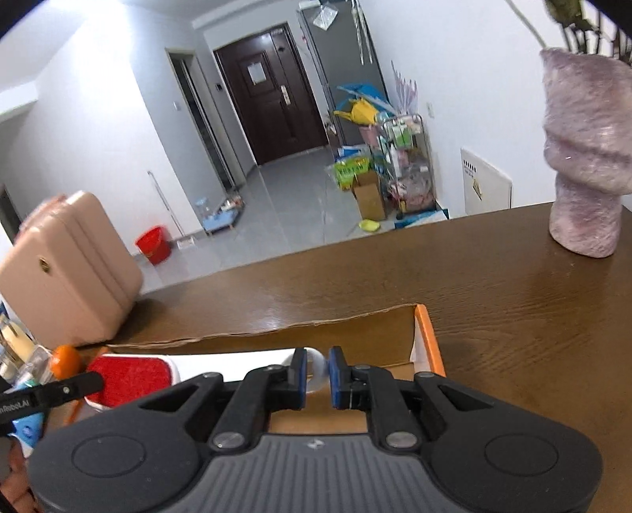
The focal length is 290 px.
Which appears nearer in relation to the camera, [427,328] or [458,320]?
[427,328]

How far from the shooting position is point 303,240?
205.2 cm

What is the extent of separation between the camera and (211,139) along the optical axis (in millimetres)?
3051

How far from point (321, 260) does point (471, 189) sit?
0.988 meters

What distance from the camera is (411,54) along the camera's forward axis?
1182mm

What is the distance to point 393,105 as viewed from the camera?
79.39 inches

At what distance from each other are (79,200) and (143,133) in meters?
2.315

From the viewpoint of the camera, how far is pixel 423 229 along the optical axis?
375 mm

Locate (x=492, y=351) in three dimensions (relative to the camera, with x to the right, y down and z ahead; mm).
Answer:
(147, 56, 211)

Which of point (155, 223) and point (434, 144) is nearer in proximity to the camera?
point (434, 144)

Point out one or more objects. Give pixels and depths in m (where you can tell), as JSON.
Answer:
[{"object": "brown wooden table", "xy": [513, 315], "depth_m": 0.229}, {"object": "pale purple vase", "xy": [584, 157]}, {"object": "box", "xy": [428, 336], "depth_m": 0.165}]

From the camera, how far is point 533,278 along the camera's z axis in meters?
0.251

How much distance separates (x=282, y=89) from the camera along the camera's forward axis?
354.7cm

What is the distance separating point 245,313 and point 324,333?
16.4cm

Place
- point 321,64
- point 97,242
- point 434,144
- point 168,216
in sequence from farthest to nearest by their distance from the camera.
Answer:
point 168,216, point 321,64, point 434,144, point 97,242

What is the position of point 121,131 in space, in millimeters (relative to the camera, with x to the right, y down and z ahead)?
(-1743, -1367, 1911)

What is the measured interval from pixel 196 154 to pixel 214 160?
47.0cm

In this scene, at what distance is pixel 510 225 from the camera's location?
32.8 cm
